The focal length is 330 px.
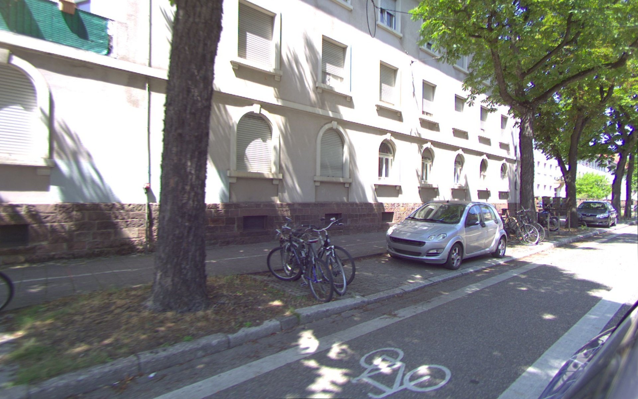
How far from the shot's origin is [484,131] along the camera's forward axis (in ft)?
64.4

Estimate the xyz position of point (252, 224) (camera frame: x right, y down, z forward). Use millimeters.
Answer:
(-1792, 810, 9514)

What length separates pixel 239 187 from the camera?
920cm

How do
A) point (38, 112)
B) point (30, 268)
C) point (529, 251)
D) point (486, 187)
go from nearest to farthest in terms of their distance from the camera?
point (30, 268), point (38, 112), point (529, 251), point (486, 187)

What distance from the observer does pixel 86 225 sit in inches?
270

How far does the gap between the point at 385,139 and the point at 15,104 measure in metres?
11.3

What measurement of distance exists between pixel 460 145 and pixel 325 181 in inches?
376

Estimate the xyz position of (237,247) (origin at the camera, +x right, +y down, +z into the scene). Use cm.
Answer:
(-202, 130, 866)

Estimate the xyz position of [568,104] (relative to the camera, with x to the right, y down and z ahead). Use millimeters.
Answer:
(11874, -4083, 15428)

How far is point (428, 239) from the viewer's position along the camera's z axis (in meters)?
6.92

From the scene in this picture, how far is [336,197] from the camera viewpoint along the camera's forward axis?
38.0 ft

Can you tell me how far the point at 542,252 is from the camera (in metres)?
9.71

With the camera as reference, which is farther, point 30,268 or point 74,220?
point 74,220

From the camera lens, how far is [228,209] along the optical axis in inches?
349

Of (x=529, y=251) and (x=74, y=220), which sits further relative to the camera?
(x=529, y=251)

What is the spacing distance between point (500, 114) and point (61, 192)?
22384 millimetres

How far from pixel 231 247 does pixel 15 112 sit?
16.7 feet

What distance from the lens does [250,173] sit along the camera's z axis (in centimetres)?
929

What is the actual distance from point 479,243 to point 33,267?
30.1ft

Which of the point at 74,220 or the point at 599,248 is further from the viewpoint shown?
the point at 599,248

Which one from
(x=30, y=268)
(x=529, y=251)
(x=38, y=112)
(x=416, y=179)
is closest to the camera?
(x=30, y=268)

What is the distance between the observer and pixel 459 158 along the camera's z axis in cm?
1754

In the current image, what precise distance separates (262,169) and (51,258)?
5245 mm
